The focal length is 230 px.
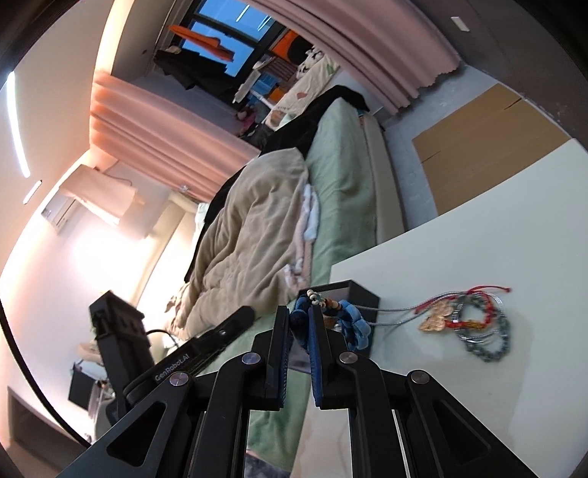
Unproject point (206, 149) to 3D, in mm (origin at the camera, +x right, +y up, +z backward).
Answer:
(-772, 799, -1865)

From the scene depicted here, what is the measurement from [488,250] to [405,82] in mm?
1446

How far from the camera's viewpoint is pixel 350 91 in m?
1.07

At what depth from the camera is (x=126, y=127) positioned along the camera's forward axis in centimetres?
163.3

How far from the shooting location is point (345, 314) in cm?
13.3

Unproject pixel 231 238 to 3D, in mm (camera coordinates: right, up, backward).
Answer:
(-227, 2, -831)

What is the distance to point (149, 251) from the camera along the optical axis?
2.02 meters

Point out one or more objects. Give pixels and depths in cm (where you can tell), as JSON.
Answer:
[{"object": "gold pendant", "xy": [435, 320], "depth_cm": 19.4}, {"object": "green bead bracelet", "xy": [494, 349]}, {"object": "red cord bracelet", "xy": [472, 324]}, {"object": "blue braided bracelet", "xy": [353, 322]}]

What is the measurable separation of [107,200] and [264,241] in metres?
2.19

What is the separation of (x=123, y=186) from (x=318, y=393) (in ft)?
8.80

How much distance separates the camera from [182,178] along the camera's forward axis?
2.16 metres

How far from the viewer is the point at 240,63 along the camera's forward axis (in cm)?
199.7

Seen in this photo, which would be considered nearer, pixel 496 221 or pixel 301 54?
pixel 496 221

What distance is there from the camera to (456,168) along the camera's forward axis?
0.77m

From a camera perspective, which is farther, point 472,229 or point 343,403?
point 472,229

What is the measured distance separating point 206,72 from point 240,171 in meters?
1.67

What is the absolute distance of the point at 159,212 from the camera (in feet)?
7.30

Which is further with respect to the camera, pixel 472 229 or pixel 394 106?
pixel 394 106
